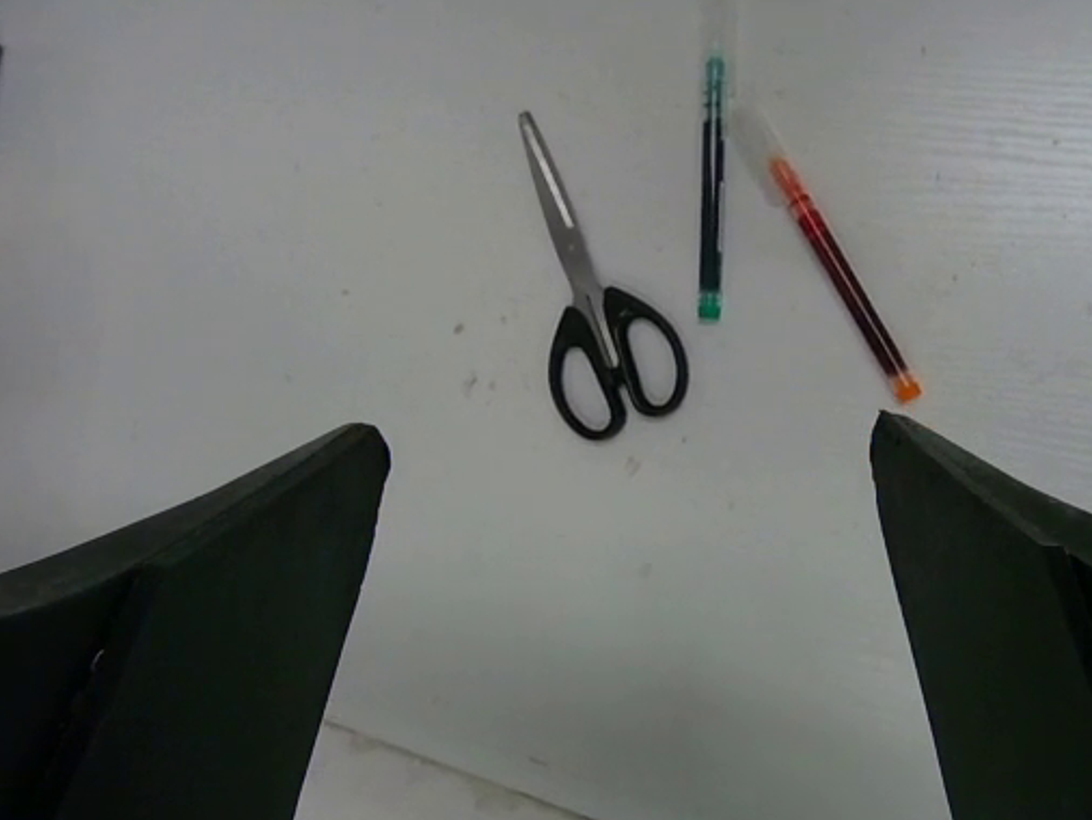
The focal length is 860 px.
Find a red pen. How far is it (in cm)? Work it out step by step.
Pixel: (754, 137)
Opposite edges: (737, 109), (918, 396)
Span in the image = √((918 - 737)² + (396 - 109)²) = 339 px
True span ≈ 14.1 cm
Depth = focal length · true span / span in the image = 860 · 14.1 / 339 = 35.8 cm
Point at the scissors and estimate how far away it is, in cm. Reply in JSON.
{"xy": [596, 322], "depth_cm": 37.8}
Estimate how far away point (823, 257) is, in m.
0.346
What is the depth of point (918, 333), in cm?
33.6
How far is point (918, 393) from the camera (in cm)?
33.2
